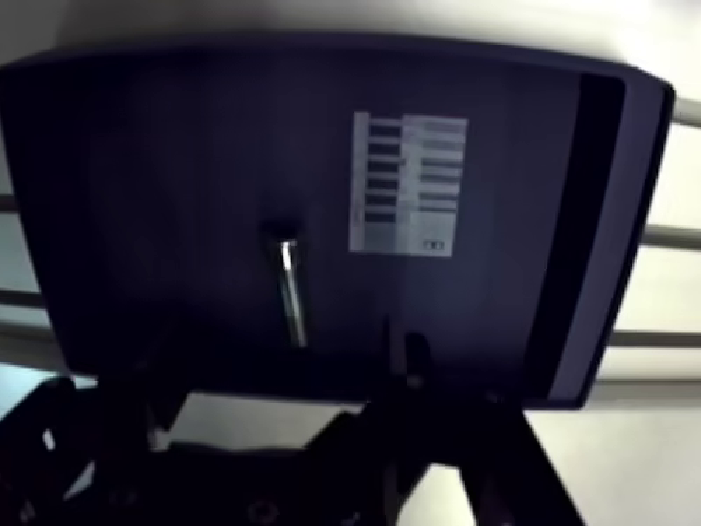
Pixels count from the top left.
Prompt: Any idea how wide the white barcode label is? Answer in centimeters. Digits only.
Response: 3.6

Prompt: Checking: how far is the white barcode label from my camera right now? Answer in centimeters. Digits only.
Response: 16.8

